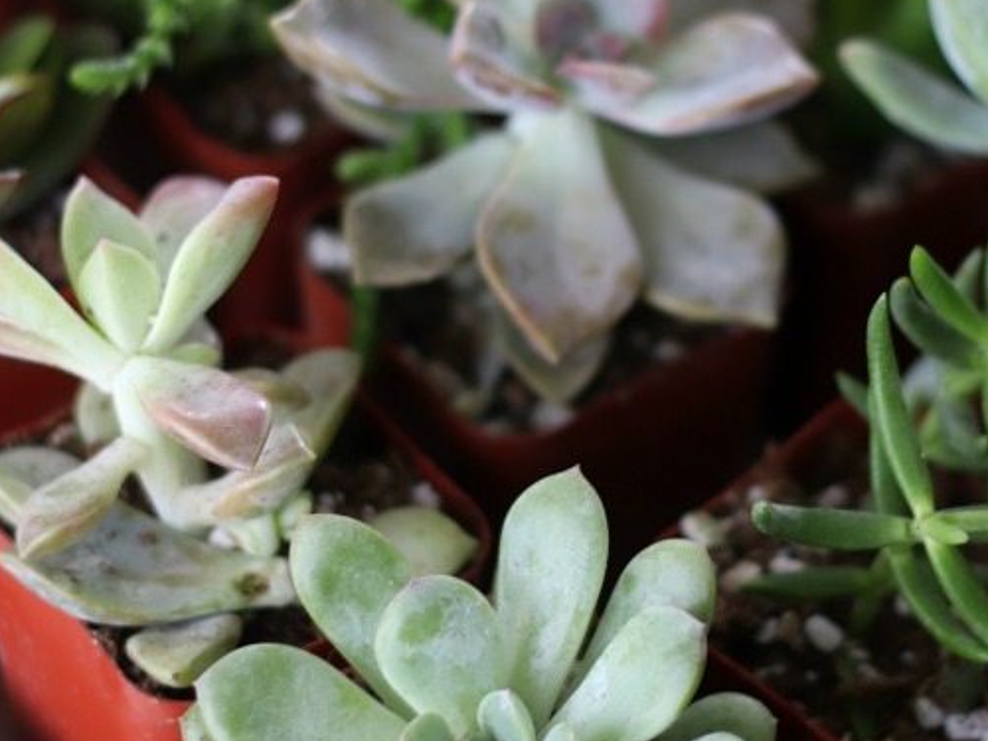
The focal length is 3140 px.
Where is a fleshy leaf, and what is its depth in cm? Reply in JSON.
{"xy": [548, 583], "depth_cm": 34.1}
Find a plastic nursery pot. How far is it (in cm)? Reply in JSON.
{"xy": [133, 720], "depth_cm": 36.1}
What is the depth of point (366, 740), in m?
0.335
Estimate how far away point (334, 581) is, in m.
0.340
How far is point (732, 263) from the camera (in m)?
0.409
